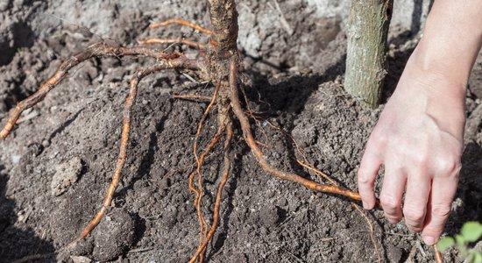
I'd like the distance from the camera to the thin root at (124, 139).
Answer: 78.4 centimetres
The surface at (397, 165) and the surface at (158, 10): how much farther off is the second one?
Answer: 34.0 centimetres
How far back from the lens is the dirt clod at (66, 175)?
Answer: 80.2 centimetres
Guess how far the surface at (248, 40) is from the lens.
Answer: 96.8 centimetres
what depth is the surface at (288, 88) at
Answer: 87.8 centimetres
